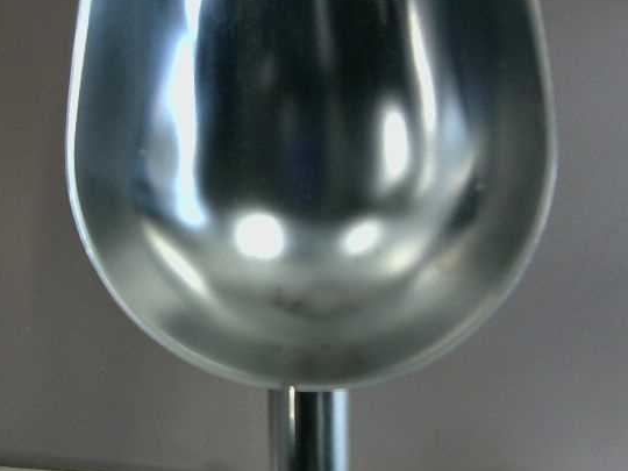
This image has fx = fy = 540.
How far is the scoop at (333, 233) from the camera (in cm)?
14.3
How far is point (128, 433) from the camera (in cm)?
38.1
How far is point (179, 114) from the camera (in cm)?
15.4
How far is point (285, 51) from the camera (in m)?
0.14
